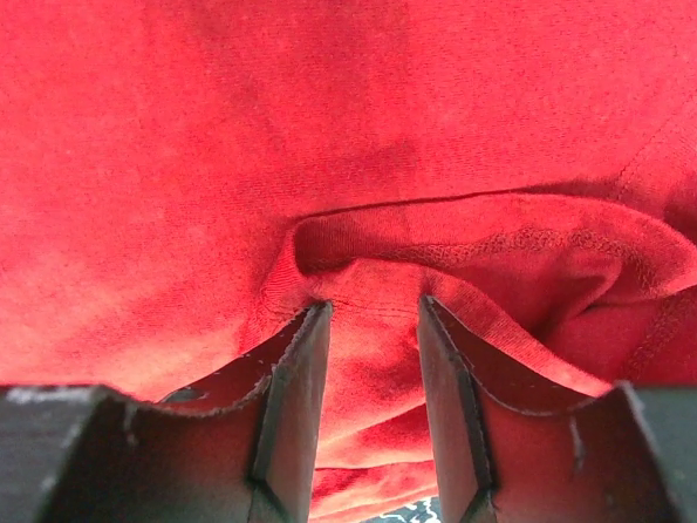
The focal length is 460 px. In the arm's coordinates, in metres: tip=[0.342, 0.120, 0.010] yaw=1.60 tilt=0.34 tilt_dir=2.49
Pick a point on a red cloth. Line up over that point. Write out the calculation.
Red cloth: pixel (238, 142)
Spot straight below the gripper: (369, 306)
Error right in the picture ≈ -0.031 m
Error up in the picture ≈ 0.059 m
Picture right, in the arm's axes = (cos(yaw), sin(yaw)) = (cos(1.60), sin(1.60)) = (-0.029, 1.000)
Picture up, in the arm's axes = (-sin(yaw), cos(yaw)) = (-1.000, -0.029)
Move = error right × picture right + error up × picture up = -0.031 × (-0.029, 1.000) + 0.059 × (-1.000, -0.029) = (-0.058, -0.033) m
New position = tip + move = (0.342, 0.120) + (-0.058, -0.033) = (0.284, 0.087) m
Length of the move = √((-0.058)² + (-0.033)²) = 0.067 m
Lined up before moving (within 0.02 m)? 0.067 ≥ 0.02, so no
